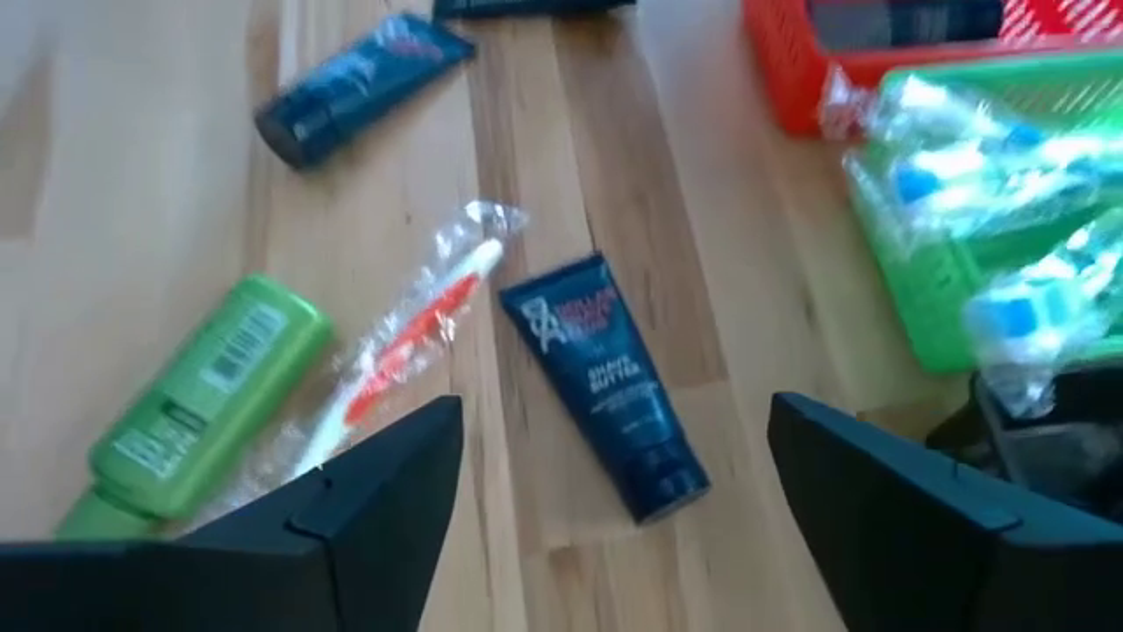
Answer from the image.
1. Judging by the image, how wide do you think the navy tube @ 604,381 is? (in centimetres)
3.4 cm
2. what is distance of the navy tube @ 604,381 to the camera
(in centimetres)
19.6 cm
